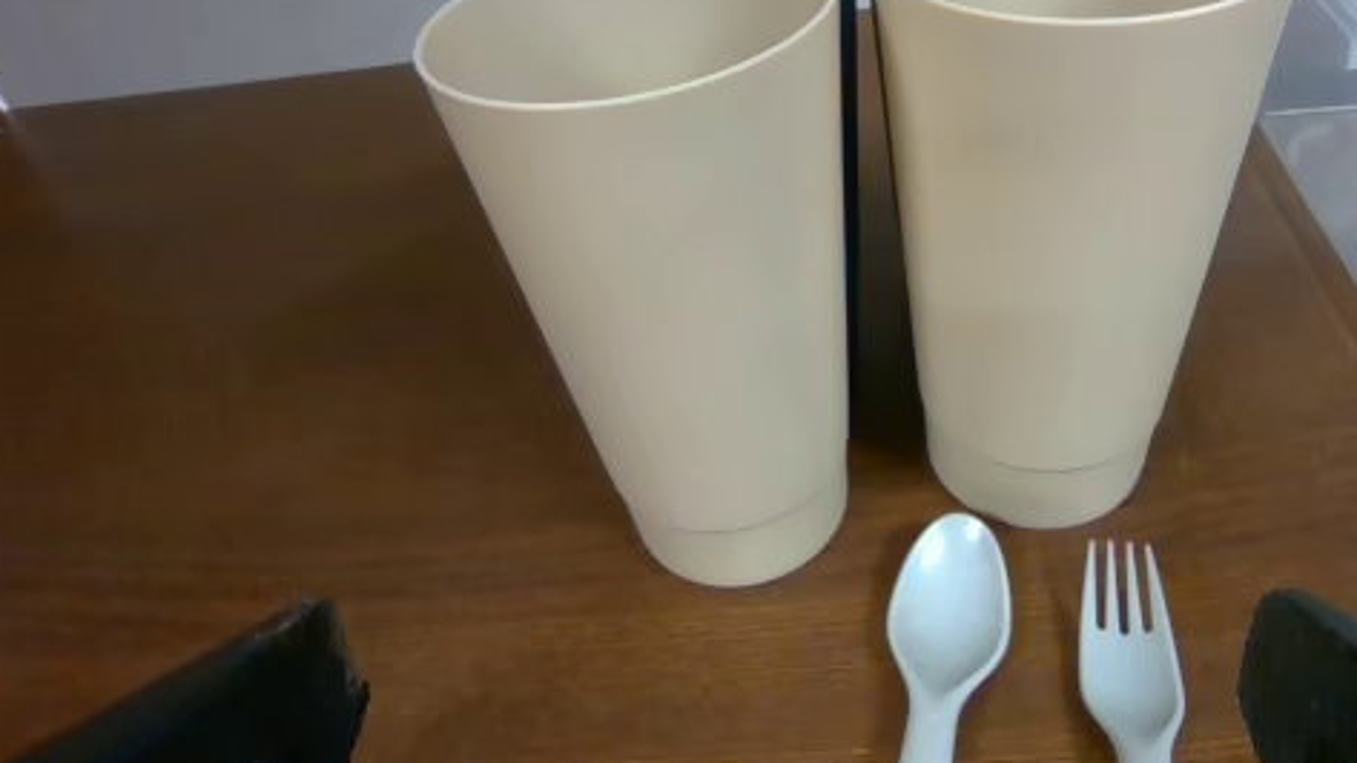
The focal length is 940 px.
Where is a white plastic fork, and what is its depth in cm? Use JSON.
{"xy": [1128, 658], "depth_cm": 24.5}
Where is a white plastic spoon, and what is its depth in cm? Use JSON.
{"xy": [951, 603], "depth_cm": 25.9}
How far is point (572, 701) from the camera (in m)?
0.257
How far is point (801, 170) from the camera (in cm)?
19.4
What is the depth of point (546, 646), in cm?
27.1
